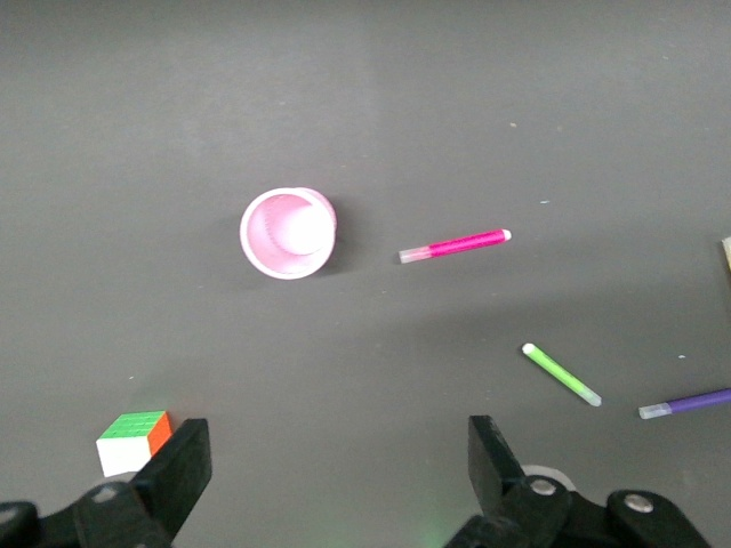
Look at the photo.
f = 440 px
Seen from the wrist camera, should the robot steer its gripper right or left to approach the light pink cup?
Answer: left
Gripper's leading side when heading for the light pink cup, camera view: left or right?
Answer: left
